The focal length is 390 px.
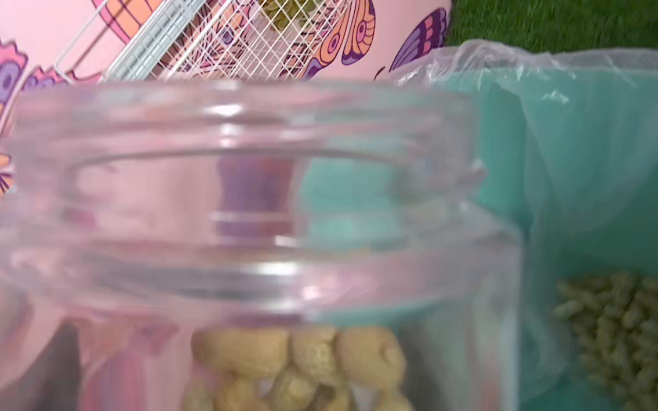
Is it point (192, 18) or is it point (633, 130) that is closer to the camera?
point (633, 130)

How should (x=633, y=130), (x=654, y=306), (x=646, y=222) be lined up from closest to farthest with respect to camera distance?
(x=633, y=130), (x=646, y=222), (x=654, y=306)

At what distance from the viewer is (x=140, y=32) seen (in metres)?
0.364

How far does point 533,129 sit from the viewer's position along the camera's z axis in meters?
0.314

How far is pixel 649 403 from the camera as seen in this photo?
1.277ft

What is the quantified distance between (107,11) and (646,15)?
60.5 centimetres

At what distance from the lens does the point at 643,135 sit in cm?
27.7

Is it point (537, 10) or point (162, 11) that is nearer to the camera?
point (162, 11)

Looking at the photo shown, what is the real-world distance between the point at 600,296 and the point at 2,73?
0.574 metres

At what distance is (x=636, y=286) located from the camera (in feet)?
1.315

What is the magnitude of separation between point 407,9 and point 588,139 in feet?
1.370

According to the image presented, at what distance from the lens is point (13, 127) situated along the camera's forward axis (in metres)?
0.320

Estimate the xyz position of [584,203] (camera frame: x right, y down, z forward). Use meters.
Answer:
(0.185, -0.006, 0.348)

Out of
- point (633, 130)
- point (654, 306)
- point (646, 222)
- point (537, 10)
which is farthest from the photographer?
point (537, 10)

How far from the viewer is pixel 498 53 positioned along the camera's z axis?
11.36 inches

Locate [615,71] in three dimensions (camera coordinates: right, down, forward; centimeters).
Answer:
(15.7, -7.4, 25.6)

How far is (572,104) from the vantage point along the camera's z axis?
0.934ft

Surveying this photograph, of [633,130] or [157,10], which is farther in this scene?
[157,10]

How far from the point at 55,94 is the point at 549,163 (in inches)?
15.30

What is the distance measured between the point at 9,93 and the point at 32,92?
0.029 m

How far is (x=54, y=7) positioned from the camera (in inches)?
12.30

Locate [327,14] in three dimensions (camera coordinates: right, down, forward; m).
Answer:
(-0.003, -0.253, 0.534)

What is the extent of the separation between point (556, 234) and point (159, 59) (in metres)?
0.401
